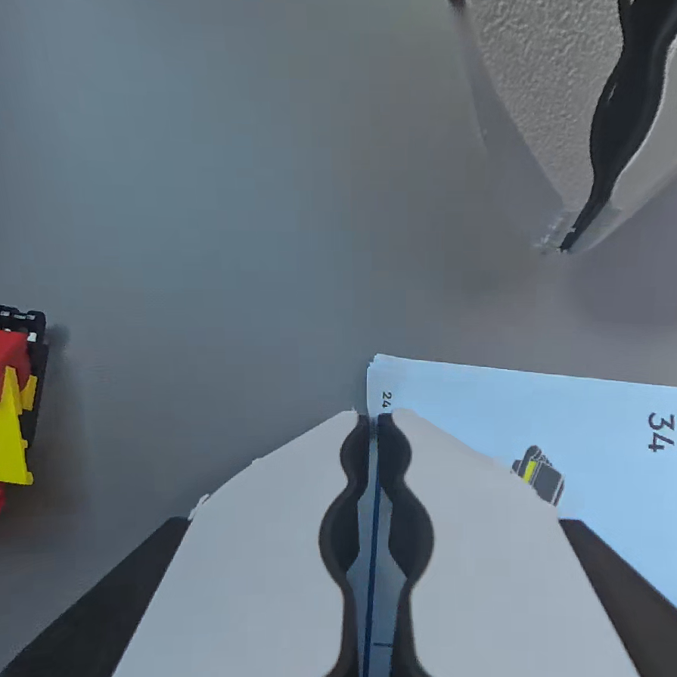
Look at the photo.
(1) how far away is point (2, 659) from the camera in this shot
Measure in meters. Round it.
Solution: Around 0.13 meters.
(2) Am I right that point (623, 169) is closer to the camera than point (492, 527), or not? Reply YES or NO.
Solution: NO.
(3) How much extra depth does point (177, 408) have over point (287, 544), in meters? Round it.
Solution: Around 0.06 meters.
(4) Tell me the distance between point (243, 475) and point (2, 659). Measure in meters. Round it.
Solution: Around 0.08 meters.
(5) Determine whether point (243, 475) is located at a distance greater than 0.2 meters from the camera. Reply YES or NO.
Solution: NO.
